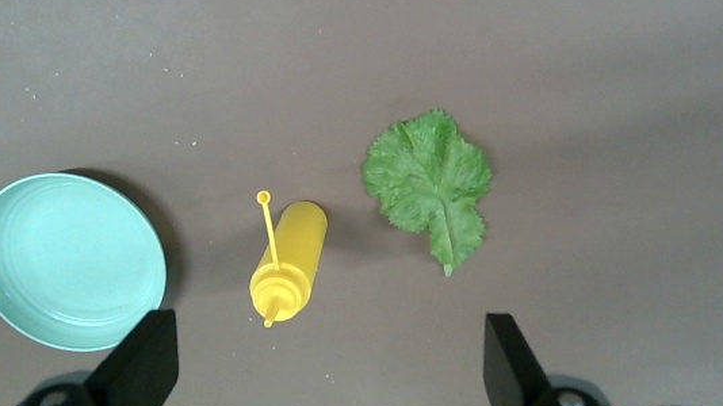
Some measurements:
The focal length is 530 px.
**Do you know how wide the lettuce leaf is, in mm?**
About 147 mm.

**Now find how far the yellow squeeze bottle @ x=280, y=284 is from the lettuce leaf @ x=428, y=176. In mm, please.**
About 189 mm.

